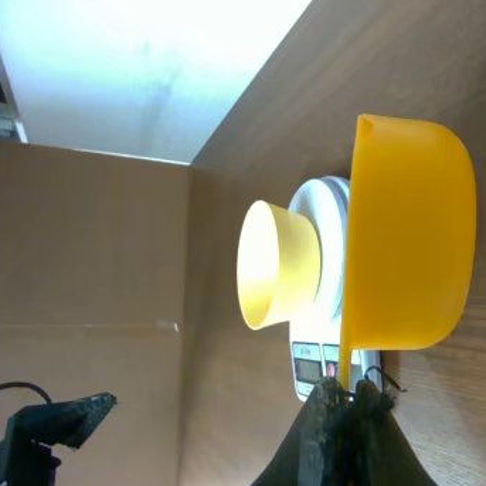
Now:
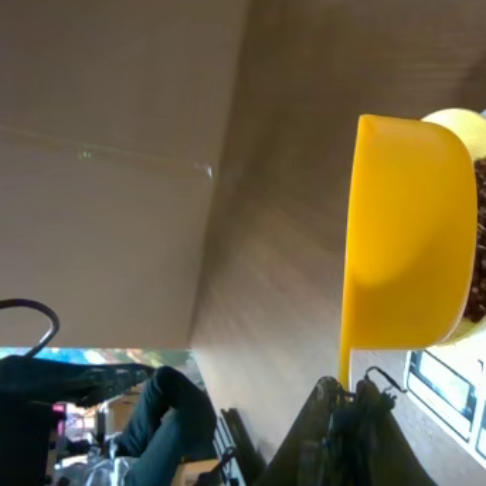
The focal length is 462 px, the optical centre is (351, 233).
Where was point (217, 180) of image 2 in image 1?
[183, 333]
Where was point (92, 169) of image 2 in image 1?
[77, 344]
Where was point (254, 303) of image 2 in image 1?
[220, 415]
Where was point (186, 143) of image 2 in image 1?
[154, 307]
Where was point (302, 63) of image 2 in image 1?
[225, 219]
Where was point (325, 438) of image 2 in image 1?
on the gripper
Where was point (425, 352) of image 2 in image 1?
[302, 360]
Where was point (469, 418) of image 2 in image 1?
hidden
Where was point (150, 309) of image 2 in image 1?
[138, 466]
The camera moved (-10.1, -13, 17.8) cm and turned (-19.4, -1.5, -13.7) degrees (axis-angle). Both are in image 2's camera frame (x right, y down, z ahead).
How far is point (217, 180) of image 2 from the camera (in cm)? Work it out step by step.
Match in image 1: (183, 333)
Lens distortion: small
Corrected for the turn = (183, 333) rotated by (19.4, 1.5, 13.7) degrees = (197, 135)
Disparity in y = 135 - 180 = -45 px
Pixels from centre = 135 - 233 = -98 px
Depth = (focal length × move down - pixels from centre × move ahead) / disparity = (462 × (-13) - (-98) × 17.8) / (-45) = (-6006 - (-1744.4)) / (-45) = -4261.6 / (-45) = 94.7 cm
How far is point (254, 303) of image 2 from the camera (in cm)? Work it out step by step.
Match in image 1: (220, 415)
Lens distortion: small
Corrected for the turn = (220, 415) rotated by (19.4, 1.5, 13.7) degrees = (221, 219)
Disparity in y = 219 - 303 = -84 px
Pixels from centre = 219 - 233 = -14 px
Depth = (focal length × move down - pixels from centre × move ahead) / disparity = (462 × (-13) - (-14) × 17.8) / (-84) = (-6006 - (-249.2)) / (-84) = -5756.8 / (-84) = 68.5 cm
